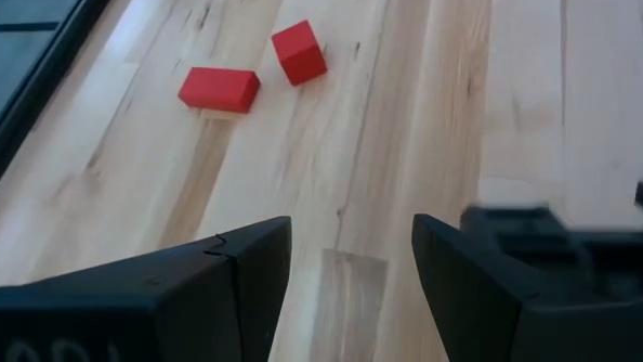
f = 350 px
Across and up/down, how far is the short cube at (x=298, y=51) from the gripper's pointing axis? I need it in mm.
left: 25 mm, up: 50 mm
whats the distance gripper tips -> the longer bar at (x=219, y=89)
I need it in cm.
20.3 cm
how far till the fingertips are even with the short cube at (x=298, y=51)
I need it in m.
0.168 m
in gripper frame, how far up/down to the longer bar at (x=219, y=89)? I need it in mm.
up: 22 mm
